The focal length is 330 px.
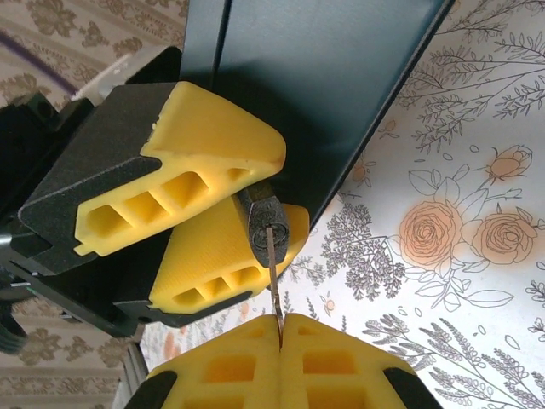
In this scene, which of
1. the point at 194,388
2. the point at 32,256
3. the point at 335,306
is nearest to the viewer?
the point at 194,388

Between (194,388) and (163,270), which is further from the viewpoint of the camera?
(163,270)

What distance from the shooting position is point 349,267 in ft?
0.792

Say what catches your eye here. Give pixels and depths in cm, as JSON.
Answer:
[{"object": "key", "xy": [272, 277], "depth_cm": 9.7}, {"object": "padlock", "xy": [269, 232], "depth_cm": 9.4}]

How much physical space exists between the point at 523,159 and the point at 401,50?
0.125m

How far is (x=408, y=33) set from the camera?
81 millimetres

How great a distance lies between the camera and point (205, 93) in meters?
0.099

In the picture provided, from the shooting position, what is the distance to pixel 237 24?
101 millimetres

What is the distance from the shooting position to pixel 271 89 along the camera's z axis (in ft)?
0.353

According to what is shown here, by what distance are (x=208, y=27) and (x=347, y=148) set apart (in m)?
0.059

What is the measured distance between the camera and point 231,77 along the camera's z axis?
113mm

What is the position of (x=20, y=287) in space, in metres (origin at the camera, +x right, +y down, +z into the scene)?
(-0.082, 0.027, 0.106)

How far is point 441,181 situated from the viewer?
20.0cm

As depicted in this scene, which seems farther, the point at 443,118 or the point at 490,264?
the point at 443,118

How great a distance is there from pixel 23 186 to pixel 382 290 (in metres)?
0.195

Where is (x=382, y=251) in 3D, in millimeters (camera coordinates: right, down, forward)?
(72, 32, 222)

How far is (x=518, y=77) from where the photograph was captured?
179 millimetres

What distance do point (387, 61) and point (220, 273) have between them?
8.4cm
